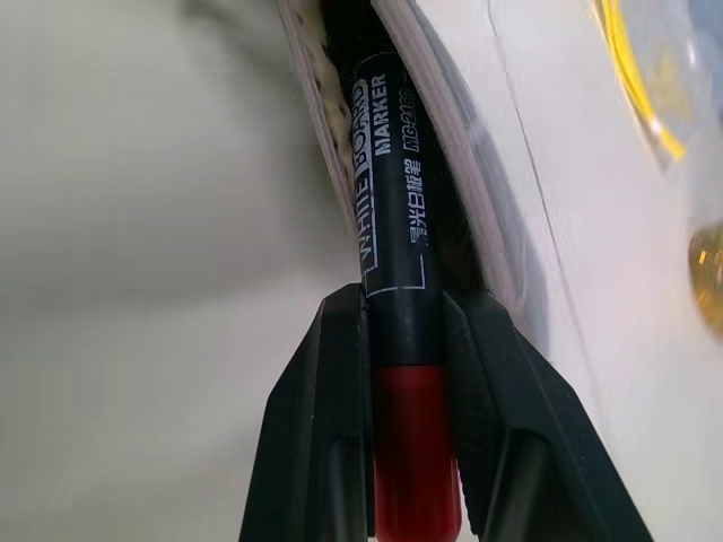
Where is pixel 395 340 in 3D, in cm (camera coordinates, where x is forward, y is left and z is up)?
(8.5, -0.8, -1.3)

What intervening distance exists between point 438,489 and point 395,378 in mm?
21

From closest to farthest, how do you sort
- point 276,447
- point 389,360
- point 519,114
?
point 276,447 → point 389,360 → point 519,114

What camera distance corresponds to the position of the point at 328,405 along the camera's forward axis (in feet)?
0.21

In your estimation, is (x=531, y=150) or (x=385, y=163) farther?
(x=531, y=150)

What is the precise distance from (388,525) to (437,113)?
0.269 ft

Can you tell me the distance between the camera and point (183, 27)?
145mm

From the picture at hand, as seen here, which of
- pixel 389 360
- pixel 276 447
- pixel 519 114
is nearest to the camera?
pixel 276 447

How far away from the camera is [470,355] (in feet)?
0.23

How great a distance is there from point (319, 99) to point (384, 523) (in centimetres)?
9.8

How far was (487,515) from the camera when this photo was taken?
0.218 ft

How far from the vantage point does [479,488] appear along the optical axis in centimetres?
6.9

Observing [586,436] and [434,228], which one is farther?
[434,228]

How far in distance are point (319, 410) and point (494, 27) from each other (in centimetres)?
26.3

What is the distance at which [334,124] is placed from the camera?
0.375 ft

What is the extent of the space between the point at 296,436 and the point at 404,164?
6.3 centimetres

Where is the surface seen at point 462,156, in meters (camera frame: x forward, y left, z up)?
(0.095, -0.023, 0.024)

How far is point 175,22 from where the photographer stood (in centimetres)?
14.4

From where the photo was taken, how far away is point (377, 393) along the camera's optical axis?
0.274 ft

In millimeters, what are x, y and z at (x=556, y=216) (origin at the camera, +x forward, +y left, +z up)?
(256, -116, 32)

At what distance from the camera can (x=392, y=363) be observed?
0.08 metres

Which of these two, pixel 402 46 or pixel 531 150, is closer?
pixel 402 46

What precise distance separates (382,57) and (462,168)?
3.5 centimetres
